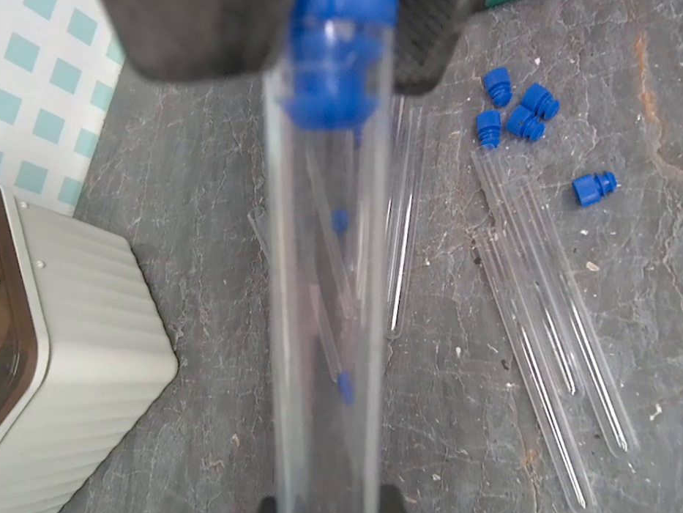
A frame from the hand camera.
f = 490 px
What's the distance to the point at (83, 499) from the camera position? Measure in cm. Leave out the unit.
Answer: 45.4
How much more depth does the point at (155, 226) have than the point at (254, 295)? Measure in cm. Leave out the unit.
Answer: 8.4
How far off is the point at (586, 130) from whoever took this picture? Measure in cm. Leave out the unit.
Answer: 29.6
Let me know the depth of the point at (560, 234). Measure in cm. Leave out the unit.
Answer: 29.1
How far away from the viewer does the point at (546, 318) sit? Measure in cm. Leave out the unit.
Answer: 28.5
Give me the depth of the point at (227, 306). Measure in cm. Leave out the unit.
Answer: 41.3
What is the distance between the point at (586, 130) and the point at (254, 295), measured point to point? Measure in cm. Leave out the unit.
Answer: 26.0
